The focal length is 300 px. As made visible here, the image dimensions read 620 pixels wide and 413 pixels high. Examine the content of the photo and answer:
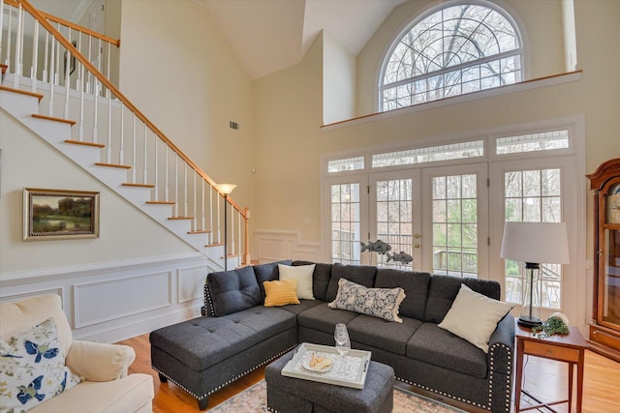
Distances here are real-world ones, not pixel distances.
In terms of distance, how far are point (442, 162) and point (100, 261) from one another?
4499 mm

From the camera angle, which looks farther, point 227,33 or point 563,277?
point 227,33

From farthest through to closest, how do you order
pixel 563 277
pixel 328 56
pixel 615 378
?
pixel 328 56 > pixel 563 277 > pixel 615 378

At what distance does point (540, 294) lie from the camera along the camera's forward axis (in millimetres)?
3512

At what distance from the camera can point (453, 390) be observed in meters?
2.20

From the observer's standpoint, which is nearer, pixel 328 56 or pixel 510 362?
pixel 510 362

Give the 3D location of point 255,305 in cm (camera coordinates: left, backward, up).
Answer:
(60, -335, -109)

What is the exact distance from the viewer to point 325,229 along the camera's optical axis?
5.56 m

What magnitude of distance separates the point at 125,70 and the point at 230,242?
3200mm

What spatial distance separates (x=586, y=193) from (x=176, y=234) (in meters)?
4.90

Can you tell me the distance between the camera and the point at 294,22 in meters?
5.41

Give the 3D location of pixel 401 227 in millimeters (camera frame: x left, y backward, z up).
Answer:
(-1439, -4781, -335)

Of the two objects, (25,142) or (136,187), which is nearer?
(25,142)

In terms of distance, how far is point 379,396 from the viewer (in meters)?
1.82

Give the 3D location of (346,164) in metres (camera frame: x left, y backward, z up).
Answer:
(-0.65, -5.41, 0.74)

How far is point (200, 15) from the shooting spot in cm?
570

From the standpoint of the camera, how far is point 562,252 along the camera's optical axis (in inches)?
84.7

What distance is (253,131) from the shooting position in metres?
6.66

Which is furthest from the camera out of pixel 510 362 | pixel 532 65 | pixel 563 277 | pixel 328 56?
pixel 328 56

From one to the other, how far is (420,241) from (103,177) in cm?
422

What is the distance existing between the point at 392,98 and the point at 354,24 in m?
1.52

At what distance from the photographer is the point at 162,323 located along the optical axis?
3846 mm

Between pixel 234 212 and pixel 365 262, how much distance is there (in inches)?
103
